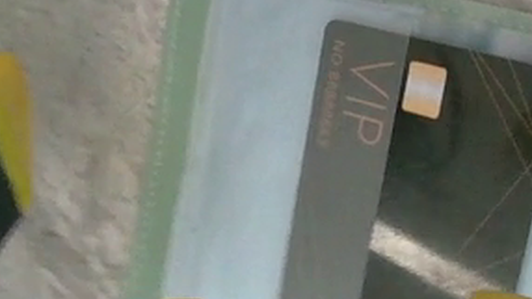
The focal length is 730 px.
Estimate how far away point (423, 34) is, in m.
0.165
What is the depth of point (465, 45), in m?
0.160
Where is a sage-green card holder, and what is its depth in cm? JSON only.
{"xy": [378, 149], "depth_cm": 17.1}
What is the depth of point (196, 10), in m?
0.196
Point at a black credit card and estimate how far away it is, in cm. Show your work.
Pixel: (428, 138)
Endpoints: (297, 212), (521, 264)
Size in pixels = sqrt((521 - 297)^2 + (264 - 212)^2) = 230 px
Physical size: about 5.6 cm
Distance from the camera = focal length * physical size / size in pixels = 730 * 5.6 / 230 = 17.8 cm
